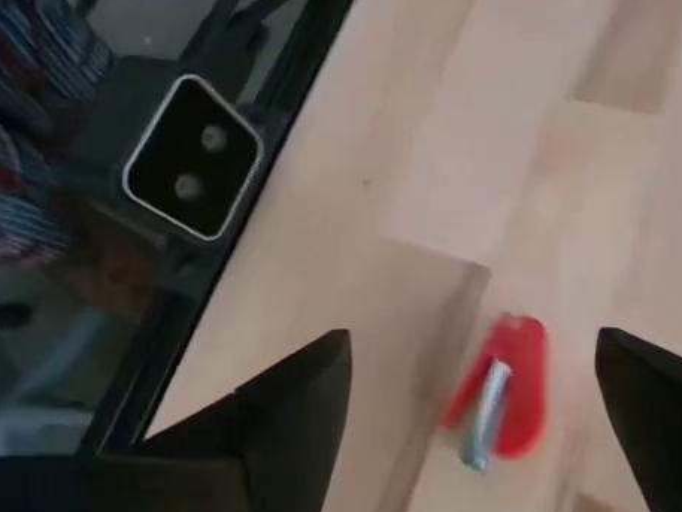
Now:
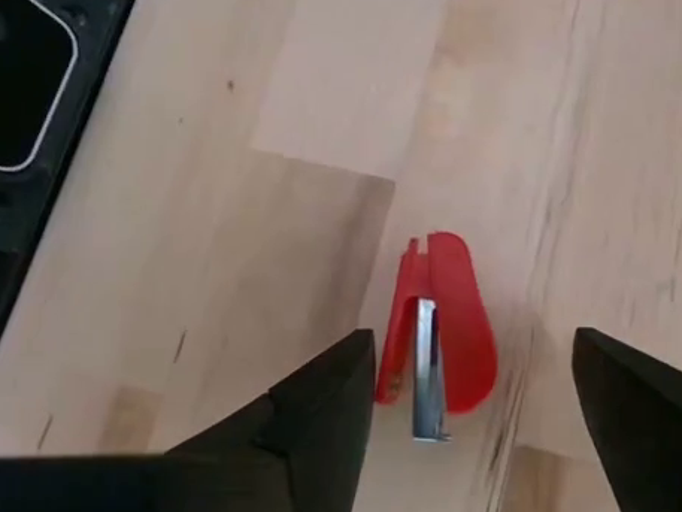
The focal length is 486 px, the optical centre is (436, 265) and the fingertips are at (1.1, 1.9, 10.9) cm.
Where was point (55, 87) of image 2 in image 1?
[243, 179]
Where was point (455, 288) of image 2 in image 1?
[528, 360]
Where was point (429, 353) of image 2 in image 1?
[493, 404]
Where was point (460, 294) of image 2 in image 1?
[531, 365]
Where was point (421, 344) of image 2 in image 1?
[488, 396]
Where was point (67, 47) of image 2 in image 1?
[254, 151]
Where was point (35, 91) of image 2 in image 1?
[230, 182]
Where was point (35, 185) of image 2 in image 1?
[218, 249]
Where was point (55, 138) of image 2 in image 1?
[238, 215]
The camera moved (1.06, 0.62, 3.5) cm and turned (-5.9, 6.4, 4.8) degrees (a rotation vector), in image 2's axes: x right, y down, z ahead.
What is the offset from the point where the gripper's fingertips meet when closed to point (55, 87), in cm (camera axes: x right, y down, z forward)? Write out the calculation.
Match in image 1: (243, 179)
Lens distortion: small
With the camera's turn undone = (243, 179) rotated by (5.9, -6.4, -4.8) degrees = (162, 140)
Disparity in x = 162 − 55 = 107 px
Pixels from centre = 162 − 436 = -274 px
Depth = (focal length × move right − pixels from centre × move ahead) / disparity = (486 × 1.06 − (-274) × 3.5) / 107 = (515.16 − (-959)) / 107 = 1474.16 / 107 = 13.8 cm
Right of the camera ≈ -11.0 cm
Down from the camera ≈ -5.1 cm
Offset = (right, down, depth) − fingertips = (-11.0, -5.1, 13.8) − (1.1, 1.9, 10.9) = (-12.1, -7.0, 2.9) cm
Between the fingers? no
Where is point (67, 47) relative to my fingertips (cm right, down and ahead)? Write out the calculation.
Match in image 1: (254, 151)
Lens distortion: small
With the camera's turn undone = (254, 151) rotated by (5.9, -6.4, -4.8) degrees = (170, 109)
Disparity in x = 170 − 67 = 103 px
Pixels from centre = 170 − 436 = -266 px
Depth = (focal length × move right − pixels from centre × move ahead) / disparity = (486 × 1.06 − (-266) × 3.5) / 103 = (515.16 − (-931)) / 103 = 1446.16 / 103 = 14.0 cm
Right of the camera ≈ -10.8 cm
Down from the camera ≈ -6.4 cm
Offset = (right, down, depth) − fingertips = (-10.8, -6.4, 14.0) − (1.1, 1.9, 10.9) = (-11.9, -8.3, 3.1) cm
Between the fingers? no
